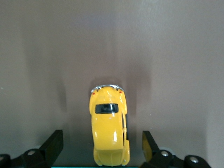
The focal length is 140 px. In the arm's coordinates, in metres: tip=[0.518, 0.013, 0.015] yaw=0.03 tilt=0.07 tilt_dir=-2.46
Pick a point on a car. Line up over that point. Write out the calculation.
Car: pixel (109, 129)
Going straight down, the gripper lands at: (104, 133)
Offset right in the picture ≈ 0.008 m
Offset up in the picture ≈ 0.014 m
Picture right, in the arm's axes = (cos(yaw), sin(yaw)) = (cos(0.03), sin(0.03)) = (1.000, 0.030)
Picture up, in the arm's axes = (-sin(yaw), cos(yaw)) = (-0.030, 1.000)
Move = offset right · picture right + offset up · picture up = 0.008 · (1.000, 0.030) + 0.014 · (-0.030, 1.000) = (0.008, 0.014) m
Target = tip + move = (0.518, 0.013) + (0.008, 0.014) = (0.526, 0.027) m
Distance to move = √(0.008² + 0.014²) = 0.016 m
Lined up to begin with (within 0.02 m)? 0.016 < 0.02, so yes
